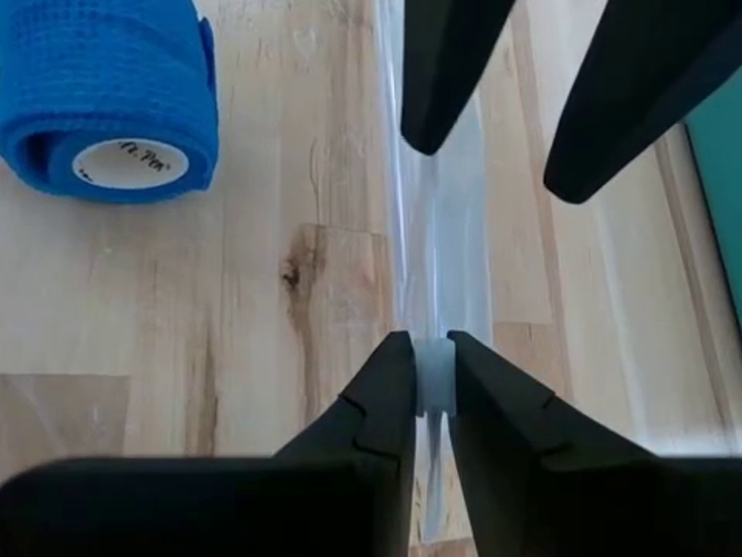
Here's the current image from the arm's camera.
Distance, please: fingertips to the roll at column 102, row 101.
The roll at column 102, row 101 is 96 mm away.
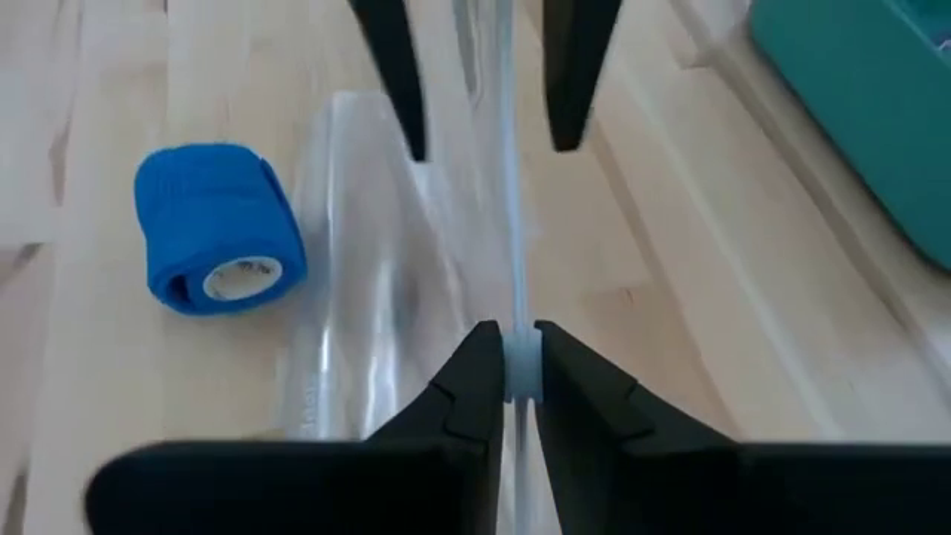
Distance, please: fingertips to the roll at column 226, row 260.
The roll at column 226, row 260 is 118 mm away.
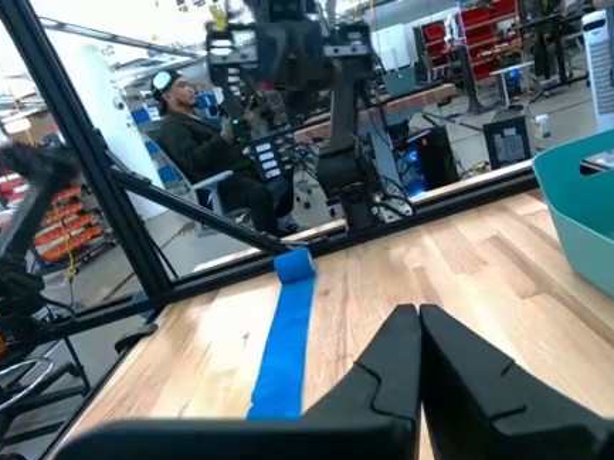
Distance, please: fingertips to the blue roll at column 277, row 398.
The blue roll at column 277, row 398 is 352 mm away.
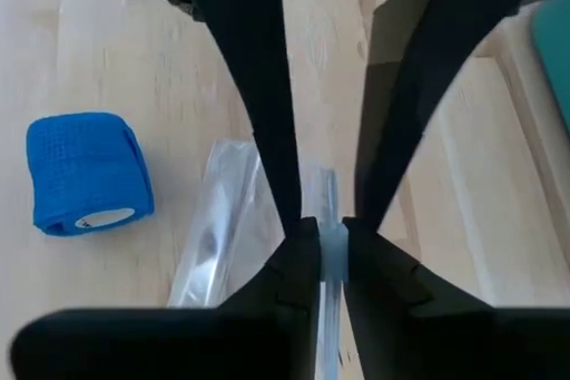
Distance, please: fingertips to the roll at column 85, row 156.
The roll at column 85, row 156 is 133 mm away.
